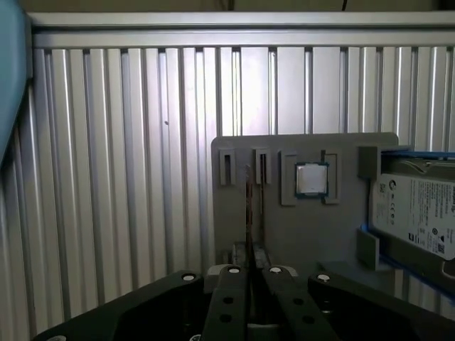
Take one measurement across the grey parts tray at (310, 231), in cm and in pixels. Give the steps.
Physical span ≈ 15.1 cm
Edges: (304, 135), (307, 271)
Apparent span = √((307 − 304)² + (271 − 135)²) = 136 px
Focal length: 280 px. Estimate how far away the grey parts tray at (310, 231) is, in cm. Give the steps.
Depth = focal length × physical span ÷ apparent span = 280 × 15.1 ÷ 136 = 31.1 cm
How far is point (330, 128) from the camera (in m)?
0.308
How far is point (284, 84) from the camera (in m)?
0.303
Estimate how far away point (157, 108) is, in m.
0.301
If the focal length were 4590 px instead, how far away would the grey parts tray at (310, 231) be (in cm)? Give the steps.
Depth = focal length × physical span ÷ apparent span = 4590 × 15.1 ÷ 136 = 509.6 cm
